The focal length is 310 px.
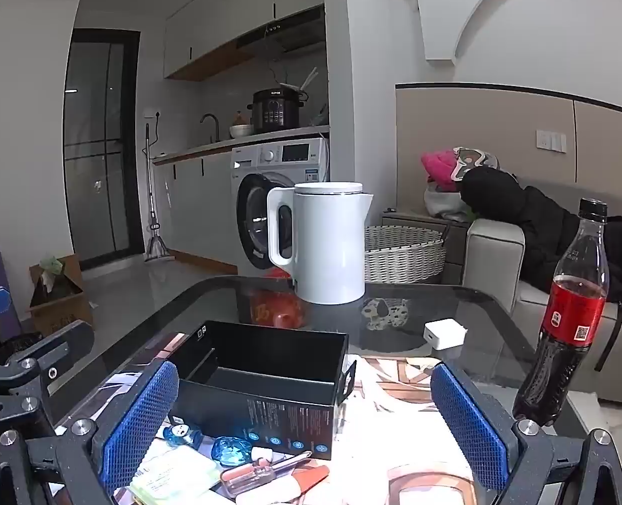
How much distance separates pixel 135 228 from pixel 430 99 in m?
2.41

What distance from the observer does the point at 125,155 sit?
214.8cm

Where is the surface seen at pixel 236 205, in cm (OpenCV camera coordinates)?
(-41.0, -26.0, 164.8)

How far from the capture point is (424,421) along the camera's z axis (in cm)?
27.1

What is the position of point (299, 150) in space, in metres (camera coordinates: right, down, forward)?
(-0.050, -0.471, 1.370)

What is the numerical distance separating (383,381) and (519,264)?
679 millimetres

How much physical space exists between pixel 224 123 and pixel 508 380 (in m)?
2.66

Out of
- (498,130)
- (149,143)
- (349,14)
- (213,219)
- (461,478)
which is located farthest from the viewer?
(149,143)

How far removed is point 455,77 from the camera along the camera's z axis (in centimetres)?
137.6

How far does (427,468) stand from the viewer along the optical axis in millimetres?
212

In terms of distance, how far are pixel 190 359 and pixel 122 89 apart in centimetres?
270.2

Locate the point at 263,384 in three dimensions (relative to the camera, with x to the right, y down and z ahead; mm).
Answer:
(-56, 156, 340)

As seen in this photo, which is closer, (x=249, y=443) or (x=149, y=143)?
(x=249, y=443)

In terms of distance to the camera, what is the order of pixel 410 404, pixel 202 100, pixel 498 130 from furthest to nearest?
pixel 202 100 → pixel 498 130 → pixel 410 404

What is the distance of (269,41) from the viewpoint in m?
1.69

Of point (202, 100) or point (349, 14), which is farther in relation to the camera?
point (202, 100)

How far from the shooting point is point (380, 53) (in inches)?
53.49

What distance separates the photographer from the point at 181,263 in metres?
2.34

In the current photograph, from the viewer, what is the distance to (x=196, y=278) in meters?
2.02

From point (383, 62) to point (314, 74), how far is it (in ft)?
1.28

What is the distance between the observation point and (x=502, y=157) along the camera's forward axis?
1321mm

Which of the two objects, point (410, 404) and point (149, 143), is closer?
point (410, 404)

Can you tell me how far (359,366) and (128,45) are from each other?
3.02 metres
